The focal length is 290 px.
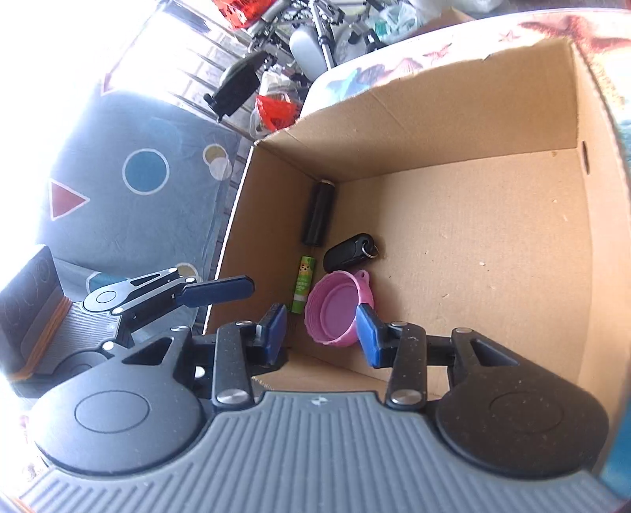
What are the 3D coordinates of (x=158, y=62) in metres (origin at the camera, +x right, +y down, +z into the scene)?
(-0.856, -0.947, 1.182)

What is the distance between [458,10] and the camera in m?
0.801

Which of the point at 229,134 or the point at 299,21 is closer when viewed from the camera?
the point at 299,21

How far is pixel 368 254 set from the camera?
294 mm

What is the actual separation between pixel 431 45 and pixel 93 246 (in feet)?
4.388

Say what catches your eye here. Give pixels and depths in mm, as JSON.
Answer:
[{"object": "black cylinder", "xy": [318, 215], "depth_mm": 352}, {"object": "patterned grey-blue cushion", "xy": [130, 178], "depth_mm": 1103}, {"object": "black key fob", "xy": [349, 253], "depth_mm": 306}, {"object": "small green tube", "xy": [302, 282], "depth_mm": 339}]

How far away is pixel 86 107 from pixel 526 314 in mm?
1570

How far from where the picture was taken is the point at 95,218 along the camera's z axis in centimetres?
99.3

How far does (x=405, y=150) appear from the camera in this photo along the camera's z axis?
0.262 m

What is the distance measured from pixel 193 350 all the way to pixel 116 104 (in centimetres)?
146.1

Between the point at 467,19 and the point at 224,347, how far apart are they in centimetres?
124.1

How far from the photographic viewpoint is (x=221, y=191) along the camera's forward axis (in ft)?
4.702

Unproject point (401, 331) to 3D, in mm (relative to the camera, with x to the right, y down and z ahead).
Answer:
(27, 30, 92)

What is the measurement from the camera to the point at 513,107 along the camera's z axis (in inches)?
6.40

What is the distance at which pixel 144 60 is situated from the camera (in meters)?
1.123

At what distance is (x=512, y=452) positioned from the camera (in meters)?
0.033

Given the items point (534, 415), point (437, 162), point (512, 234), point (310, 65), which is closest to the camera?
point (534, 415)

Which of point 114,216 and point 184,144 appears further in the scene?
point 184,144
